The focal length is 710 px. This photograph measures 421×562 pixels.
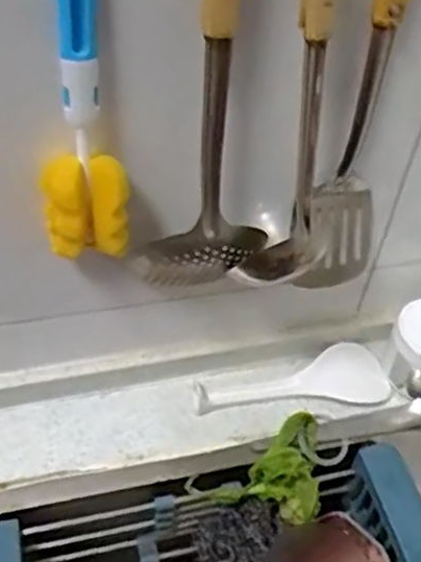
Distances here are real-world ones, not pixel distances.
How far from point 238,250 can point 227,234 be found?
17mm

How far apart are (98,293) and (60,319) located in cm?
4.2

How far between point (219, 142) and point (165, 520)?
366mm

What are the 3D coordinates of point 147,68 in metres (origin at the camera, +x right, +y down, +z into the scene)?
(-0.041, -0.137, 0.445)

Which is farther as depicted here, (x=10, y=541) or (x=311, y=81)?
(x=10, y=541)

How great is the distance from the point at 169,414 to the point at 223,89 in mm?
344

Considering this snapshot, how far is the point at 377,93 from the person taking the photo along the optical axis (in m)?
0.51

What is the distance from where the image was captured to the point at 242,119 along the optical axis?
1.579 feet

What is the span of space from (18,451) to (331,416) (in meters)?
0.29

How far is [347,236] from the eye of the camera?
24.40 inches

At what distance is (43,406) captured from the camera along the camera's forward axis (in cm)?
66.9

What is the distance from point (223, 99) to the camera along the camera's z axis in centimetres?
45.1

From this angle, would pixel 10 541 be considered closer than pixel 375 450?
Yes

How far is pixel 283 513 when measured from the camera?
26.25 inches

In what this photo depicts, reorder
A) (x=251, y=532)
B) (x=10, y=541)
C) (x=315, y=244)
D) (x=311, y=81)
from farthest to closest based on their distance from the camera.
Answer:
(x=251, y=532), (x=10, y=541), (x=315, y=244), (x=311, y=81)

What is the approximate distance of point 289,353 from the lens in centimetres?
72.5

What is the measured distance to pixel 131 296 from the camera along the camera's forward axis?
2.025 ft

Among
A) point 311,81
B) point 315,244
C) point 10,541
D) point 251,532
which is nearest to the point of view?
point 311,81

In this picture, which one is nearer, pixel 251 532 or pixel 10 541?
pixel 10 541

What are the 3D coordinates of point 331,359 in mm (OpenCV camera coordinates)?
(122, 77, 720)

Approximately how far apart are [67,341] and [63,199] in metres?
0.20

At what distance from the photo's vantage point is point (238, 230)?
1.735ft

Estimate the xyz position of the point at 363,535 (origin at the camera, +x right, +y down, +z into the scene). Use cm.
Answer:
(13.7, 22.6, 65.8)
